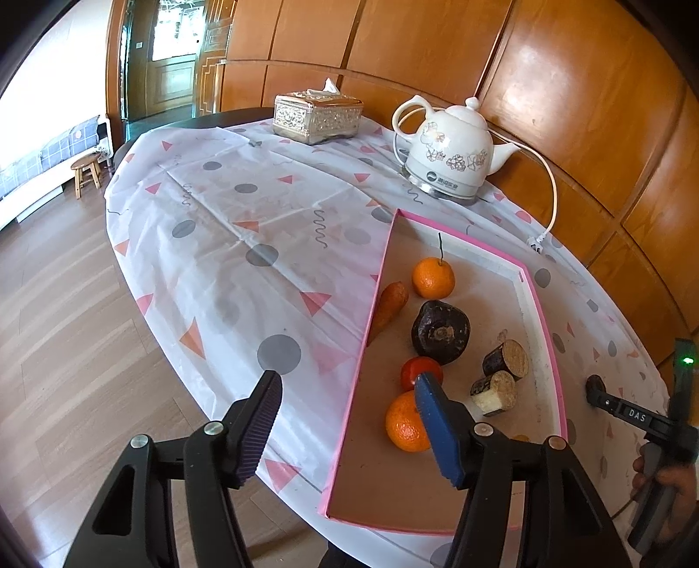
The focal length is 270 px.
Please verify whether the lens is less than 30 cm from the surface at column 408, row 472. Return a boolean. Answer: True
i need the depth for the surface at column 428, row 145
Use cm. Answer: 37.8
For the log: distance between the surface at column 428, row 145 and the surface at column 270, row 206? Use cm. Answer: 28.4
